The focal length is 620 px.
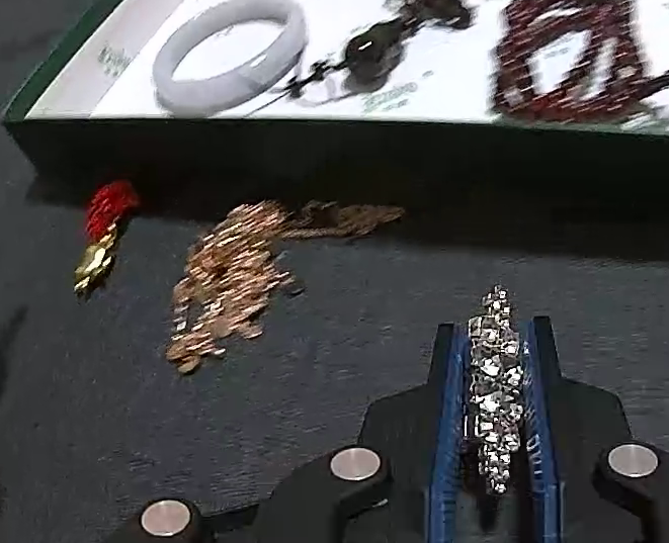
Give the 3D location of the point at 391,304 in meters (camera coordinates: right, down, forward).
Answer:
(0.014, 0.009, 0.159)

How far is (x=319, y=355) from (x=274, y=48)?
126 millimetres

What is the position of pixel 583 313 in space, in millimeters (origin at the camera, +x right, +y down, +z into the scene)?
(59, 11, 140)

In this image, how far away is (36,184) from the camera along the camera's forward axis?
244 millimetres

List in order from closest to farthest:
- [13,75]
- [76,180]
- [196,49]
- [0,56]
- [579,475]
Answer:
[579,475] < [76,180] < [196,49] < [13,75] < [0,56]

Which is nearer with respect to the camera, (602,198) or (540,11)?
(602,198)

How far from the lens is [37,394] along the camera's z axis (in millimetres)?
179

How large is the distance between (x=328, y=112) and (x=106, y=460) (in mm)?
133

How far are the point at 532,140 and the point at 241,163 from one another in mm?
87

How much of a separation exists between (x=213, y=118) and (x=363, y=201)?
49mm

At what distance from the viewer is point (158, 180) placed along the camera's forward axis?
0.675 ft

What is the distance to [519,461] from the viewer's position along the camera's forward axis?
4.93 inches

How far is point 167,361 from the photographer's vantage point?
17.1cm

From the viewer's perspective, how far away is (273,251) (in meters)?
0.182

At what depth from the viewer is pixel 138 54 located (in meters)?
0.278

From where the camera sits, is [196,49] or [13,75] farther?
[13,75]

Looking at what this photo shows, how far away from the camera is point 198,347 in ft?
0.555
